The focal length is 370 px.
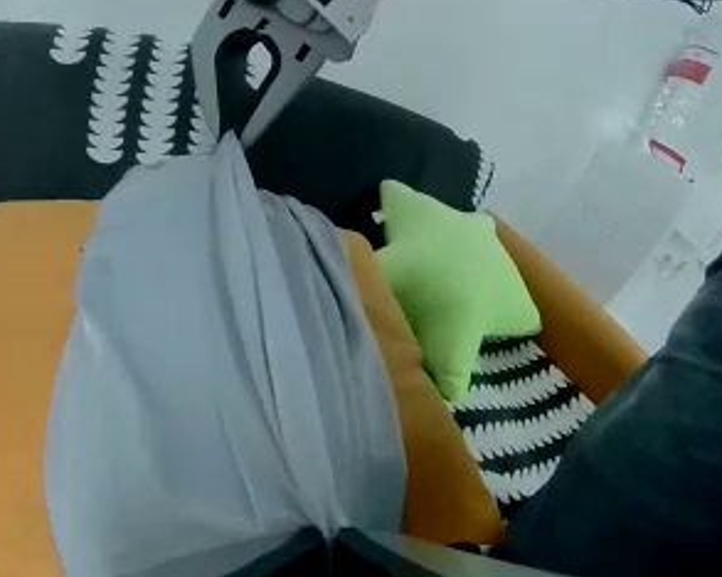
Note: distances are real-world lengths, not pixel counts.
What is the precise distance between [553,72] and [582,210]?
41.2cm

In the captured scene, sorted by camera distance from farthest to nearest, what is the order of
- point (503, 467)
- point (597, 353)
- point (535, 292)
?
point (535, 292), point (597, 353), point (503, 467)

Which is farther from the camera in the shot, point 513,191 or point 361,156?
point 513,191

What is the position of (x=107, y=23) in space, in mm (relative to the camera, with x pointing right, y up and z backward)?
(-350, 399, -421)

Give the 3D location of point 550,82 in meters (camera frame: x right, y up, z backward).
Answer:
(0.436, 0.478, -0.784)

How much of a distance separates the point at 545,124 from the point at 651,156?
32.7 cm

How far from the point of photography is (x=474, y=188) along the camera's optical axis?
76.3cm

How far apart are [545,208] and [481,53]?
509 mm

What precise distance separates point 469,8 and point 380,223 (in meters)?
0.451

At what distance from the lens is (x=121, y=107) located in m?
0.420

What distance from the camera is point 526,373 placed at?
1.873ft

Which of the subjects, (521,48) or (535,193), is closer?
(521,48)

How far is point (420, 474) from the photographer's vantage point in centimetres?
22.3

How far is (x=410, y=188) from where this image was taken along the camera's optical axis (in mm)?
686

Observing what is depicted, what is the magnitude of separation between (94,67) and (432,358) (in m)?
0.585

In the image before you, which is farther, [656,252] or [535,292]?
[656,252]

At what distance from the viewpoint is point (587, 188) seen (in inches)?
39.49

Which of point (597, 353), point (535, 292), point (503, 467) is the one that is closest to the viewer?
point (503, 467)

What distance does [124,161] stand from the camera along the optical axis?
44.3 cm

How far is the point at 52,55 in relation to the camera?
358 mm

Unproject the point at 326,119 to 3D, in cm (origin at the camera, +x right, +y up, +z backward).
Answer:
(-5.1, 26.7, -57.1)

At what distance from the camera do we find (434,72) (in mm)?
684

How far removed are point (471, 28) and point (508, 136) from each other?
0.269m
